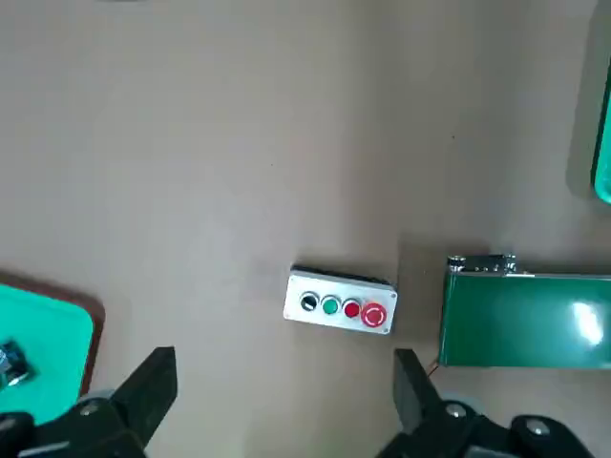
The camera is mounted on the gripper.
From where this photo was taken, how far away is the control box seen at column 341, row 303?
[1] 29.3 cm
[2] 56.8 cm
2

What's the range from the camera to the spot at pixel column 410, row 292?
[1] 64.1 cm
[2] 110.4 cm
1

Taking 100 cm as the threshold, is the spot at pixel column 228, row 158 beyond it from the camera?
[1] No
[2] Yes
1

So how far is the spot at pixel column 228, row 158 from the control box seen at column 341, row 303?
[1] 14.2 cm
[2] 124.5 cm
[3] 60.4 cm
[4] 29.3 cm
4

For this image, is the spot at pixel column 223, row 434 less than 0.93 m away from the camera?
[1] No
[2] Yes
2

